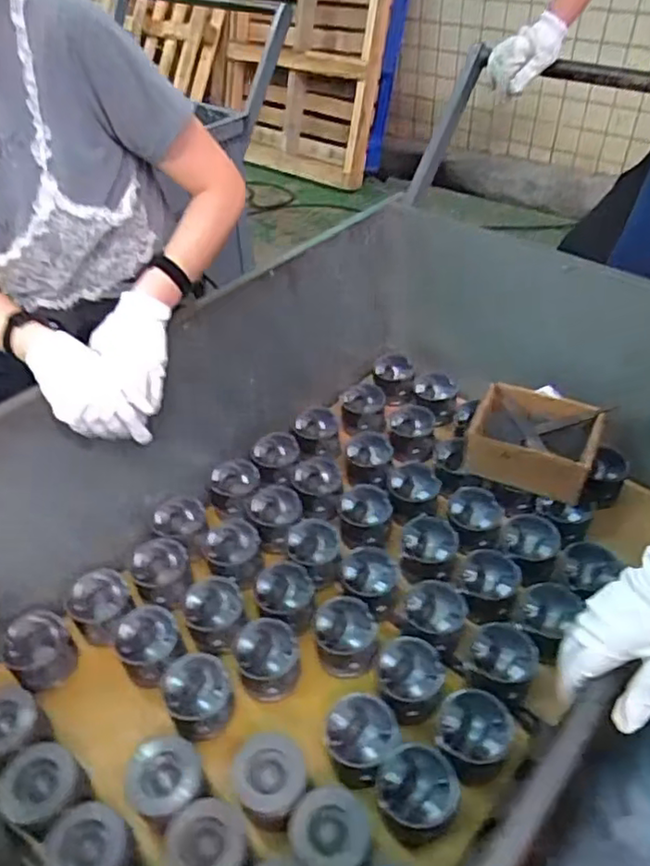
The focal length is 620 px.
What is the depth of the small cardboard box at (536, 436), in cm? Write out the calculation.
Edges: (470, 422), (595, 459)
True span: about 22.4 cm
Span in the image = sqrt((595 - 470)^2 + (459 - 422)^2) = 130 px
Depth = focal length * true span / span in the image = 620 * 22.4 / 130 = 106.8 cm
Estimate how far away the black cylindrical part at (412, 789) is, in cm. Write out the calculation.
Edges: (415, 743), (415, 847)
True span: about 12.8 cm
Span in the image = 847 - 743 = 104 px
Depth = focal length * true span / span in the image = 620 * 12.8 / 104 = 76.3 cm
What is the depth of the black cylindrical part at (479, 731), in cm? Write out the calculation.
Edges: (470, 688), (470, 785)
True span: about 12.6 cm
Span in the image = 785 - 688 = 97 px
Depth = focal length * true span / span in the image = 620 * 12.6 / 97 = 80.5 cm
